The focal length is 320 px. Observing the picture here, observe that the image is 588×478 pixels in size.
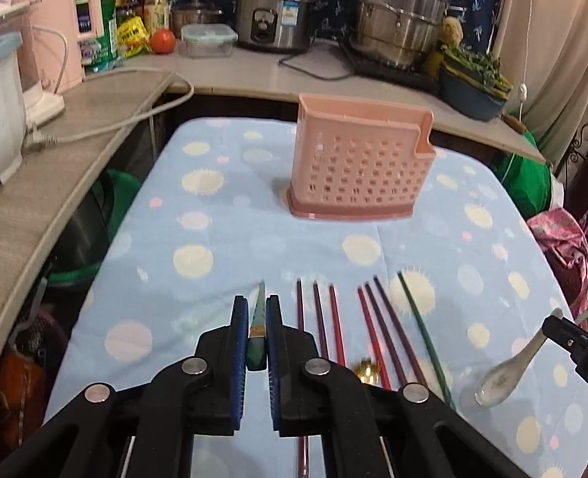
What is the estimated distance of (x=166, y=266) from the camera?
330 millimetres

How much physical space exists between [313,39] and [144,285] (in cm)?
112.2

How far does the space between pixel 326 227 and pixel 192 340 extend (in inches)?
8.65

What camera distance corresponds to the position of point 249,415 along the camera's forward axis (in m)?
0.241

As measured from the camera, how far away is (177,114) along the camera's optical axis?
0.697 metres

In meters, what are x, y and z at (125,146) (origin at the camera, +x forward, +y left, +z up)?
(0.645, 0.391, 0.217)

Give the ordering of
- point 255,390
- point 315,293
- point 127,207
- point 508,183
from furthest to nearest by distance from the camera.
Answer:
point 508,183 > point 127,207 > point 315,293 > point 255,390

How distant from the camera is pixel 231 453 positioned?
0.708 feet

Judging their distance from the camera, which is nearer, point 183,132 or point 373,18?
point 183,132

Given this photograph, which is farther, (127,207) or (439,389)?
(127,207)

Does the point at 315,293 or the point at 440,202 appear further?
the point at 440,202

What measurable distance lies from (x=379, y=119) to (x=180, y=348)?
0.358 metres

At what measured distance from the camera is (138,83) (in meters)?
0.511

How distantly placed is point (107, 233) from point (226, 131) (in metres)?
0.347

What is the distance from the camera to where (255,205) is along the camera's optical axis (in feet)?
1.376

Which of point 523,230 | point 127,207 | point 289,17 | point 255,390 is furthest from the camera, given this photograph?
point 289,17

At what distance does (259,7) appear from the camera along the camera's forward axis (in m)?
0.708

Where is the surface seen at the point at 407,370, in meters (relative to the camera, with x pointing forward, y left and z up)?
(0.289, -0.118, -0.133)

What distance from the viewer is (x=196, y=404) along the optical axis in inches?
2.57

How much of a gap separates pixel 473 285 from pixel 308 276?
0.229m

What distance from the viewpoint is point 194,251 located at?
352 millimetres

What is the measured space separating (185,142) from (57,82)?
0.925 feet

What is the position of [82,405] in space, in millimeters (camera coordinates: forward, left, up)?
(51, 45, -38)
